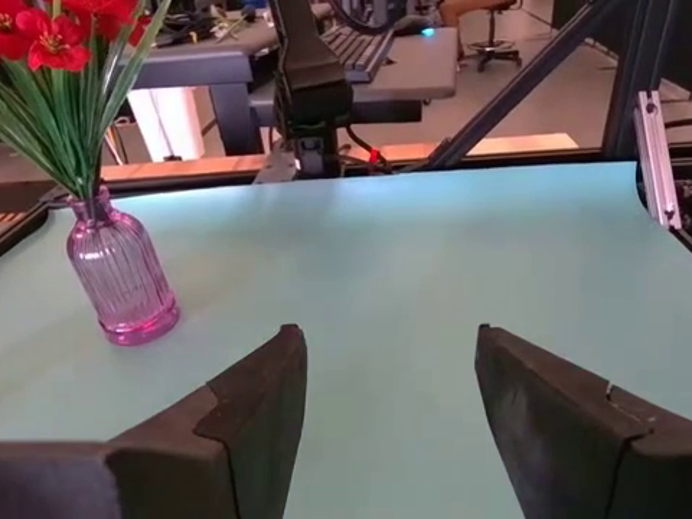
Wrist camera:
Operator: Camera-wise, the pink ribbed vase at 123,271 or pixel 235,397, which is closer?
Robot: Pixel 235,397 sits closer.
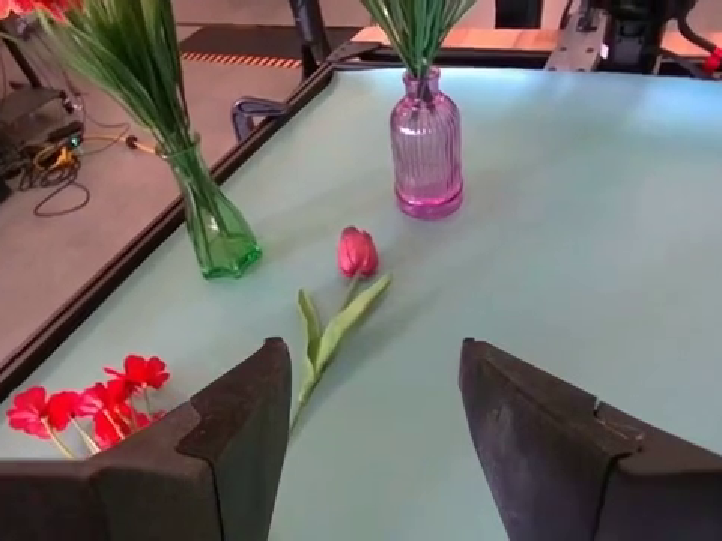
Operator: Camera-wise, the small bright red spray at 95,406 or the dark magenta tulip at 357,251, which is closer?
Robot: The small bright red spray sits closer.
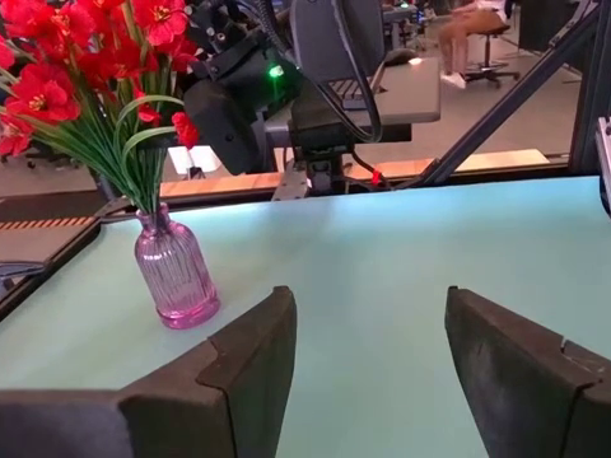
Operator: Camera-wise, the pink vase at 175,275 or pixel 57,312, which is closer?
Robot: The pink vase at 175,275 sits closer.
